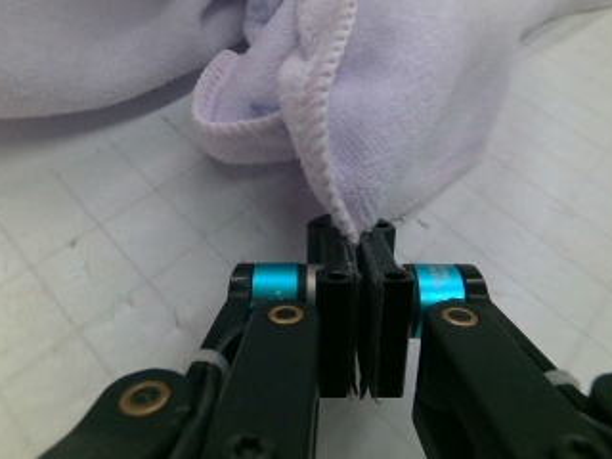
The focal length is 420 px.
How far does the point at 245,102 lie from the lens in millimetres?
96

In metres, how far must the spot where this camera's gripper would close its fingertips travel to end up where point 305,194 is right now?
0.030

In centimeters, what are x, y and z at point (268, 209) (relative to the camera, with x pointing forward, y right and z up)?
(12.9, -1.2, 0.6)

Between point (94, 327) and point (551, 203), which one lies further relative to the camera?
point (551, 203)

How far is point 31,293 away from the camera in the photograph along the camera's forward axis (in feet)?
0.351

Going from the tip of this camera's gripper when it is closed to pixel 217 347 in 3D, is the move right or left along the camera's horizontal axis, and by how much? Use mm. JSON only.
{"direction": "left", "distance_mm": 25}

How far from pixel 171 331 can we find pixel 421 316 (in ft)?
0.207

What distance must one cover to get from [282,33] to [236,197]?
2.09 inches

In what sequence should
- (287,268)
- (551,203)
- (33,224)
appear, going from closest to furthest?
1. (287,268)
2. (33,224)
3. (551,203)

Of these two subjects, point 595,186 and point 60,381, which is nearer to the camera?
point 60,381

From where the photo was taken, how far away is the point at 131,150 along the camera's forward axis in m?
0.136

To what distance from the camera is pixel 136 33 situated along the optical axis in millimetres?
130

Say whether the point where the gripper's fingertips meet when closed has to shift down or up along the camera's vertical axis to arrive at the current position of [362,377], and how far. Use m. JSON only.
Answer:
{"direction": "down", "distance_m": 0.024}

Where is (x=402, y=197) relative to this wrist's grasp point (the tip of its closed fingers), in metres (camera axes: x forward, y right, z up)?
(0.012, 0.020, 0.017)

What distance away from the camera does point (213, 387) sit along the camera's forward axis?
62mm

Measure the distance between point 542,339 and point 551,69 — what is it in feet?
0.440

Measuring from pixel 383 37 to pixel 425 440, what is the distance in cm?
8.1

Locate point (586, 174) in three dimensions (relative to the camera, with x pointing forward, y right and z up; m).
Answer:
(0.153, 0.104, 0.020)

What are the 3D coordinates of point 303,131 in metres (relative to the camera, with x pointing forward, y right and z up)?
(0.082, -0.001, 0.019)

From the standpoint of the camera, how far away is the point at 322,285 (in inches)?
3.06

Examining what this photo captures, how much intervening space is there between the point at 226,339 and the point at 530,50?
0.200 metres

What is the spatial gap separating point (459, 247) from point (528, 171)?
0.158 feet

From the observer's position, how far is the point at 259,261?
120 mm

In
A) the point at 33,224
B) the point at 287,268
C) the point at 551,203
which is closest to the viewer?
the point at 287,268

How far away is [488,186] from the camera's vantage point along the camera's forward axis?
0.145 metres

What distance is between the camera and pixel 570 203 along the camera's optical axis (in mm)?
145

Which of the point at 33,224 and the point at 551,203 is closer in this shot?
the point at 33,224
